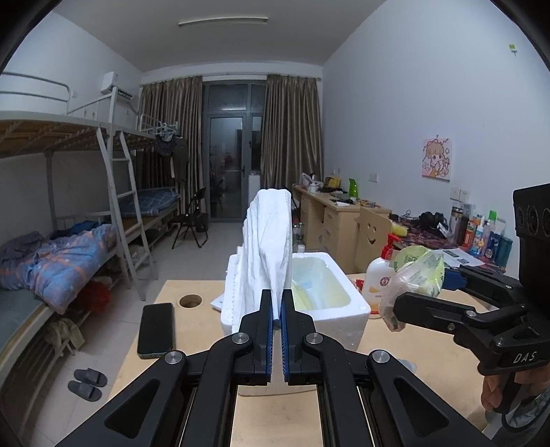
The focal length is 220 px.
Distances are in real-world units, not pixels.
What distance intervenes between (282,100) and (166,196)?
8.239 ft

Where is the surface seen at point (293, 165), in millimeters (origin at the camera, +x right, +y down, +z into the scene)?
(317, -1011, 3647)

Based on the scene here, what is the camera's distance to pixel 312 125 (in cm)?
349.2

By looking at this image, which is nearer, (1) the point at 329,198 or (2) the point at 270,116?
(1) the point at 329,198

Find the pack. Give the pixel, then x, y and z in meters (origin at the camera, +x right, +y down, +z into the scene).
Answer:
(414, 276), at (0.090, 0.033, 0.115)

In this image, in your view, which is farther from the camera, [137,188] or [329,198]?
[137,188]

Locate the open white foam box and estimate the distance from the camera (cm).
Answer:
[344,311], 22.1 cm

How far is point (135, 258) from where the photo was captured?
6.040 feet

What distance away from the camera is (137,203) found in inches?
65.95

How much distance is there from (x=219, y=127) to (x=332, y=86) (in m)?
2.067

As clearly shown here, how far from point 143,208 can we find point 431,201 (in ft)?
10.785

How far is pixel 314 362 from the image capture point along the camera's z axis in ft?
0.219

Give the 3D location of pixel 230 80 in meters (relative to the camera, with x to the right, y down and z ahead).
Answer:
(-0.782, -2.578, 3.184)

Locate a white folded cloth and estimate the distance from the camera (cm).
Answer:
(269, 248), 13.3 cm

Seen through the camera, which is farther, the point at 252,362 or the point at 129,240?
the point at 129,240

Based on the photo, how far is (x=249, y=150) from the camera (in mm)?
3672

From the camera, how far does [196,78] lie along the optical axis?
9.847 feet

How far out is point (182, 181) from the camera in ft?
11.166

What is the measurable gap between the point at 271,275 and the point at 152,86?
14.509 ft

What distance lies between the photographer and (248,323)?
9.1 cm
